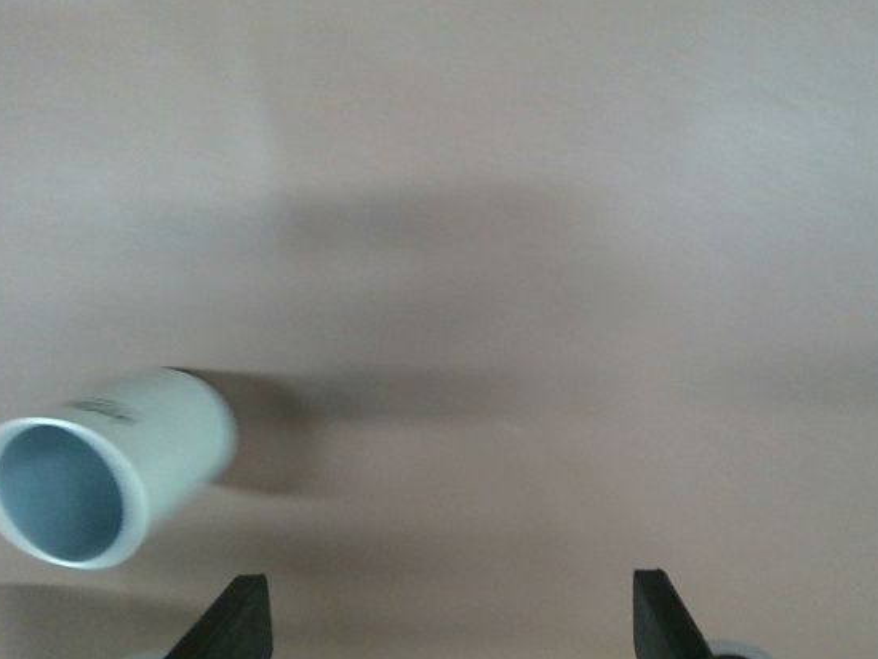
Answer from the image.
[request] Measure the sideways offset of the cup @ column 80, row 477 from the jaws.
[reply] 22.0cm left
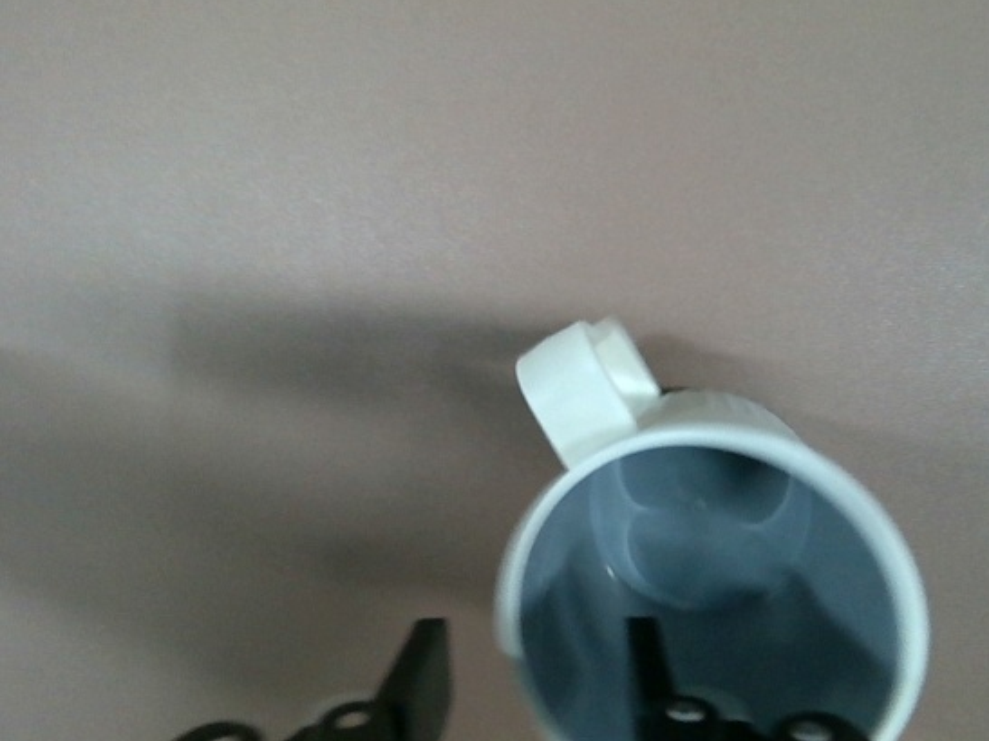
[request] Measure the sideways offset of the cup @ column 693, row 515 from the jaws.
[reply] 4.4cm right
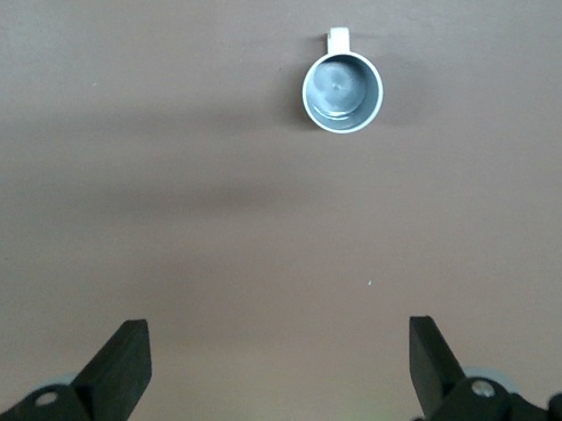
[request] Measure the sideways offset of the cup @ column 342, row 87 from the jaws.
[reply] 5.3cm right
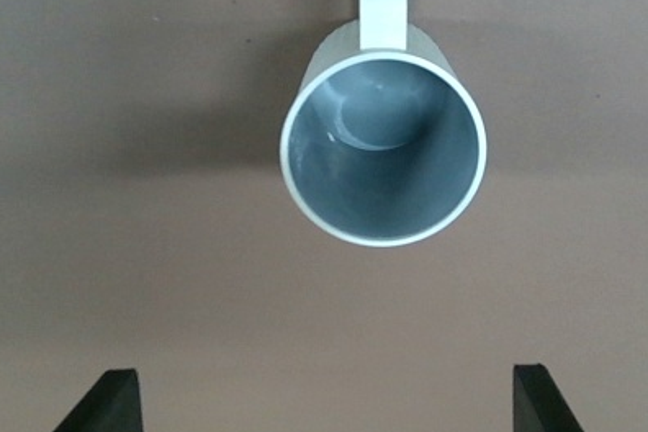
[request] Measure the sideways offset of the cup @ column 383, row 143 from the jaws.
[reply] 2.0cm right
